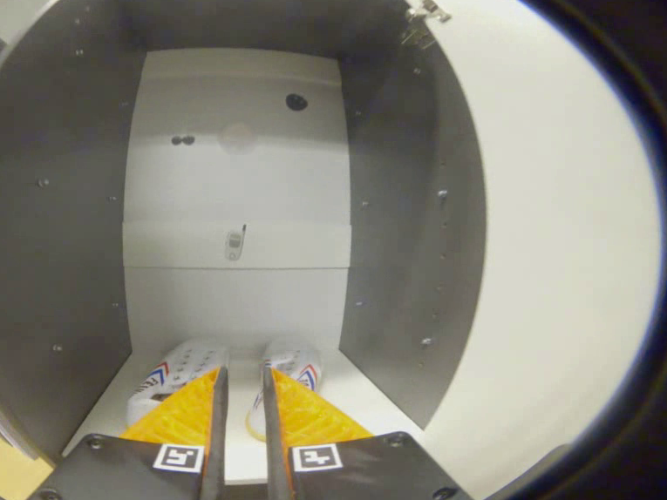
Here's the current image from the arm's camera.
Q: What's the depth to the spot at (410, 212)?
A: 11.8 inches, roughly.
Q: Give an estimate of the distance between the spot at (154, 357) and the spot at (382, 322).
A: Looks like 12.6 inches.
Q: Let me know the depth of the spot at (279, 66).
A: 15.6 inches.
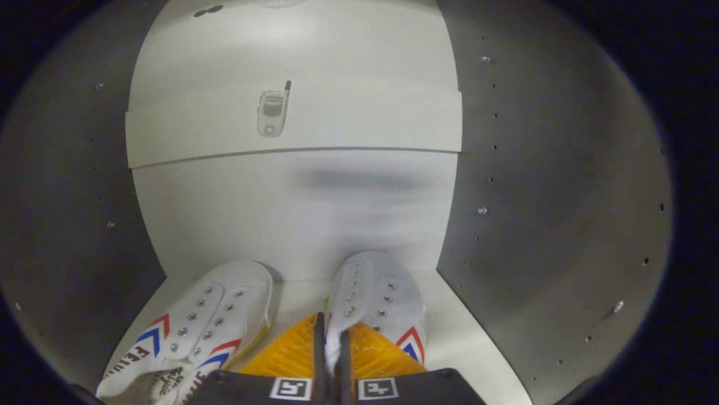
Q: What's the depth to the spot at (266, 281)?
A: 7.1 inches, roughly.
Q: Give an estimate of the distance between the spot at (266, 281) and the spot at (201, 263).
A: Looks like 3.7 inches.
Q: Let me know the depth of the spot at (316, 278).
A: 9.3 inches.
